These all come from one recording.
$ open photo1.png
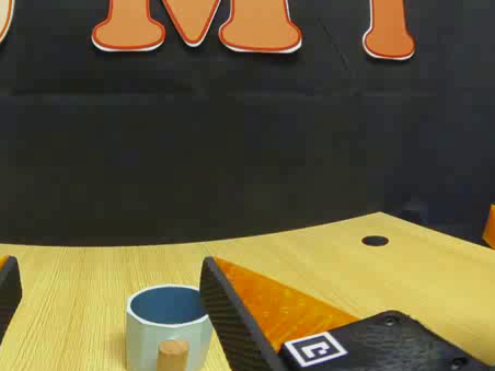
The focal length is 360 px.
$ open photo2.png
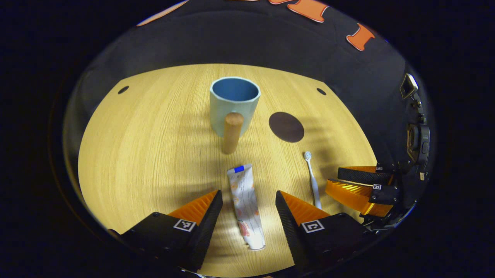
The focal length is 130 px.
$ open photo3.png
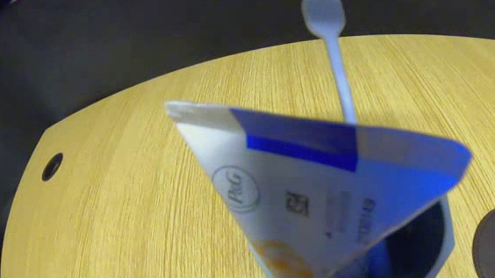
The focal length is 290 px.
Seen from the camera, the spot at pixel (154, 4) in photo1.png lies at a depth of 540 mm.
